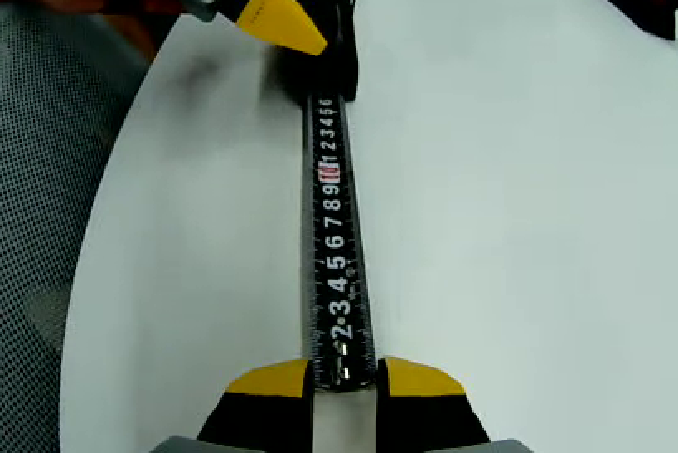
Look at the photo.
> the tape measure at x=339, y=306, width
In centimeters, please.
I'd put it at 2.2 centimeters.
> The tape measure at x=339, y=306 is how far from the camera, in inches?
Its depth is about 4.7 inches.
